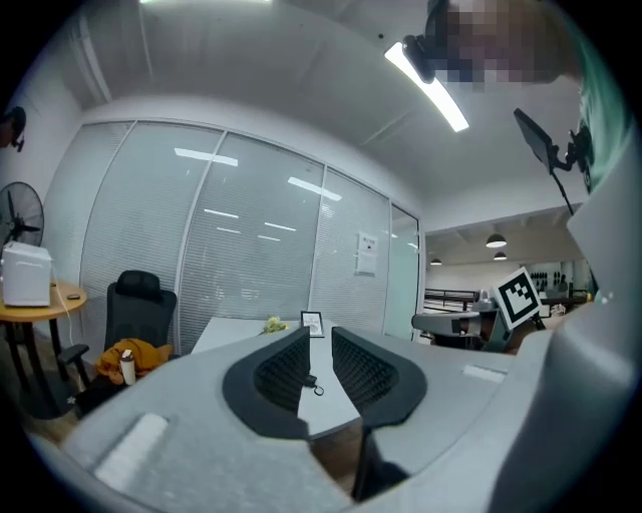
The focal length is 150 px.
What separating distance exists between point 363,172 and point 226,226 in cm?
186.0

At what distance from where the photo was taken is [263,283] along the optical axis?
1.204m

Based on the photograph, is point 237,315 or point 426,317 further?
point 237,315

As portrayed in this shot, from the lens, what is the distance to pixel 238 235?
3.745 ft

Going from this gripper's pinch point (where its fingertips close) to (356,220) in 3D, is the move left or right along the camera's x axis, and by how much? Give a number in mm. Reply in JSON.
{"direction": "right", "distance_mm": 421}

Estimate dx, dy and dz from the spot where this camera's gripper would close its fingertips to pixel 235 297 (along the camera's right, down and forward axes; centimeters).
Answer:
(-68.9, 28.9, 97.7)

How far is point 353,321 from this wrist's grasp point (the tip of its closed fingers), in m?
1.693

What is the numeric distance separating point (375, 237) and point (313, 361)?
163.9 centimetres

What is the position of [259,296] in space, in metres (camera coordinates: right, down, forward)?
(-0.510, 0.348, 1.178)

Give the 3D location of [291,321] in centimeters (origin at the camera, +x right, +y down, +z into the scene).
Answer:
(-26.1, 59.6, 126.2)

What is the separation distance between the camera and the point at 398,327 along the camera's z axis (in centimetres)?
210.7

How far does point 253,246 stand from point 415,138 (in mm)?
2730

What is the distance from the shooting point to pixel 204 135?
100.9cm

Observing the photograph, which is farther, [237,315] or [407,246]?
[407,246]

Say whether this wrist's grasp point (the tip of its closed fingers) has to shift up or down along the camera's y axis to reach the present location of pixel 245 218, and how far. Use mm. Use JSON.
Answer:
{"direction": "up", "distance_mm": 351}

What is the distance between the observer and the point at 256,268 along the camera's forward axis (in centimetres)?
118.8

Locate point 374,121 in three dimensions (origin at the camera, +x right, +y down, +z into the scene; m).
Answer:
(0.774, -1.914, 1.696)

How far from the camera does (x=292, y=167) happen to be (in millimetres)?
1423

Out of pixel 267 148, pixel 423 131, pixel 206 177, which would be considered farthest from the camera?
pixel 423 131

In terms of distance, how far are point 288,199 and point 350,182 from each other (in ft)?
2.922

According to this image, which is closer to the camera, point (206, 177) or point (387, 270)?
point (206, 177)

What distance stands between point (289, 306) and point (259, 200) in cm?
97.4

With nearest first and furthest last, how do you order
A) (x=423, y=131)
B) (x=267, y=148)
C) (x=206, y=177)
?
1. (x=206, y=177)
2. (x=267, y=148)
3. (x=423, y=131)

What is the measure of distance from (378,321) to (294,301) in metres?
1.188

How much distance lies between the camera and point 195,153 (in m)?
0.975

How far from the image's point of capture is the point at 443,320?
17.3 centimetres

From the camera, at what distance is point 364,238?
70.69 inches
